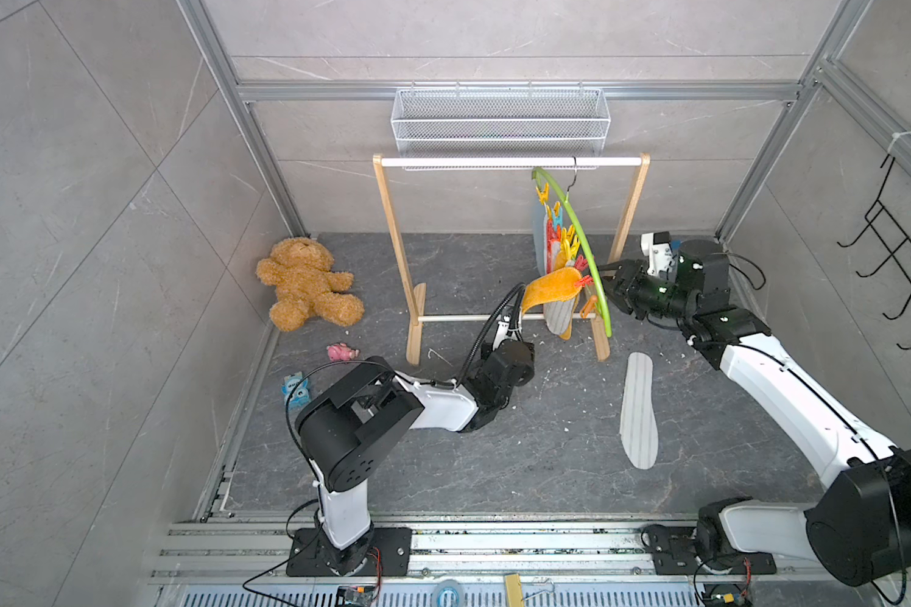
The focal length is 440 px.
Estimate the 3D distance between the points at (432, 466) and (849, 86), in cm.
105.0
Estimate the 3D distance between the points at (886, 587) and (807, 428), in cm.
53.5
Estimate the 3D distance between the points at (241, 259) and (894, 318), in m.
1.25
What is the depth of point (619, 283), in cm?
71.8
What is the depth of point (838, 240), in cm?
85.5
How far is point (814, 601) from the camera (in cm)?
71.1
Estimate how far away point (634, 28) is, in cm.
85.7
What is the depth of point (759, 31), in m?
0.87
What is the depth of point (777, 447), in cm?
86.5
